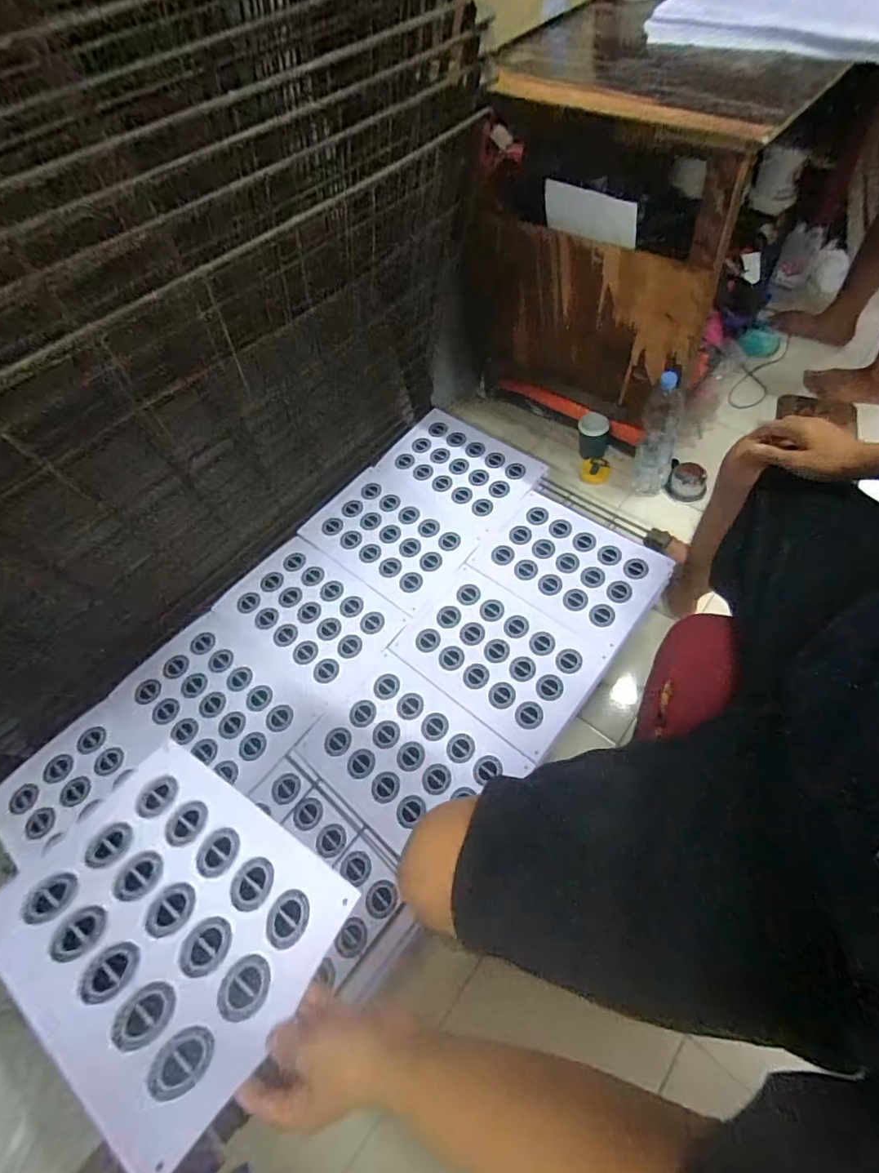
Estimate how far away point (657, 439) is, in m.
1.109
